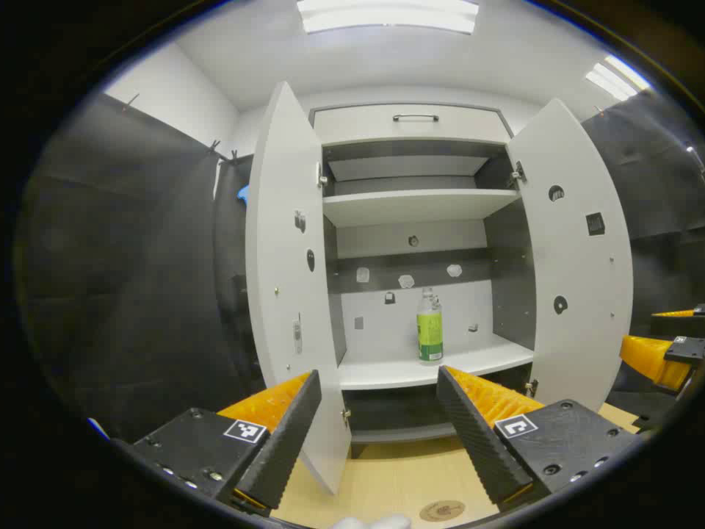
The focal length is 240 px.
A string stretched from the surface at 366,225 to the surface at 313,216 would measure 0.314 meters.
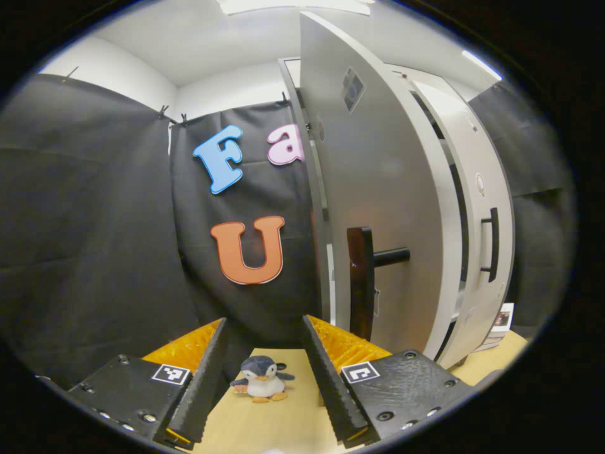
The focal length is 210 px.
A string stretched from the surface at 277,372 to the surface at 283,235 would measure 0.607 meters.
